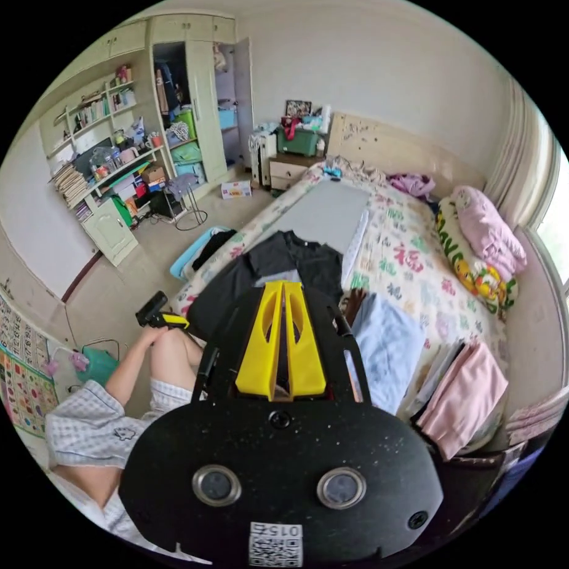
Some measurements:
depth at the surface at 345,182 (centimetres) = 138.6
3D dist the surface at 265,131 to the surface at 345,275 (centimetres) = 194.7
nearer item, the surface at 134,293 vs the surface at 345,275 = surface at 345,275
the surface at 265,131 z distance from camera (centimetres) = 153.3
